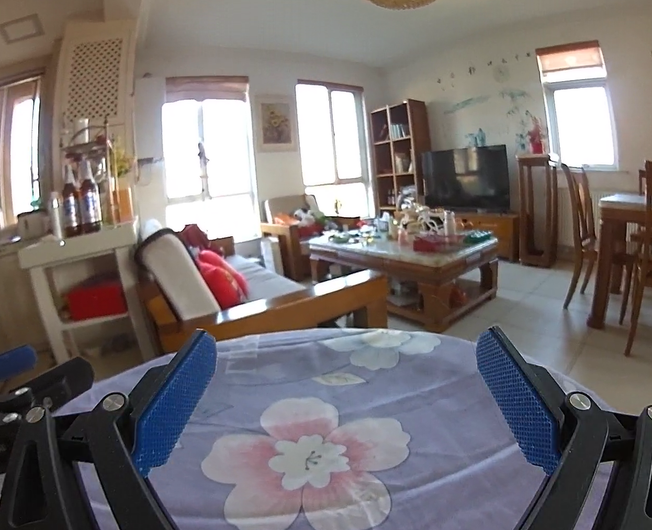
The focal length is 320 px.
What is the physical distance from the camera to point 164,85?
2359 mm

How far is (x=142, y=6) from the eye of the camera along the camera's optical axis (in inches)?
54.18

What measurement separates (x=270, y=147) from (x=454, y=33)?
2614 mm

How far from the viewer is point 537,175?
2.647 metres

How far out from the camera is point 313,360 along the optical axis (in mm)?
351

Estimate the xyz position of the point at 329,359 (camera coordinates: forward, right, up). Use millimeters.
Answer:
(350, 4, -105)

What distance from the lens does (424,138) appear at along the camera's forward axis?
3825mm

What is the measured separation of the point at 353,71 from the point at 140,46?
287.4 cm

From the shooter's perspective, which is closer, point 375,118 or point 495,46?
point 495,46

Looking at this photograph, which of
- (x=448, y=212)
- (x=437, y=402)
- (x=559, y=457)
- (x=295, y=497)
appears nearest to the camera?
(x=559, y=457)

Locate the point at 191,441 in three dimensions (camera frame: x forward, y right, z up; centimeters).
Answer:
(22.9, -11.5, -15.1)

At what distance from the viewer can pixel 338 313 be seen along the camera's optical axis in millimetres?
1097

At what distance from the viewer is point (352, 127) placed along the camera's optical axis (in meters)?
4.187

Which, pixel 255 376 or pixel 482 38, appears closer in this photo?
pixel 255 376

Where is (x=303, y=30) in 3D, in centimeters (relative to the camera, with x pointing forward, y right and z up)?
(281.6, -28.0, 250.0)

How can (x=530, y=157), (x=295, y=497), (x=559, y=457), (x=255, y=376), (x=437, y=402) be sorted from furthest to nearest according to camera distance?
(x=530, y=157), (x=255, y=376), (x=437, y=402), (x=295, y=497), (x=559, y=457)

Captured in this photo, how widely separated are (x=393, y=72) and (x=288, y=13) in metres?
2.203

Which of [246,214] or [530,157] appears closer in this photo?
[530,157]

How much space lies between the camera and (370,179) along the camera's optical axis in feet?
14.468

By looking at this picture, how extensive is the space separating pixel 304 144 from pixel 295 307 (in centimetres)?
320.7

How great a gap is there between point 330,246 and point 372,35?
263.3 centimetres

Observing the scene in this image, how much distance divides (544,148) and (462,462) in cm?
321.9

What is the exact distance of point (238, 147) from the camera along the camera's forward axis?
3.324 metres
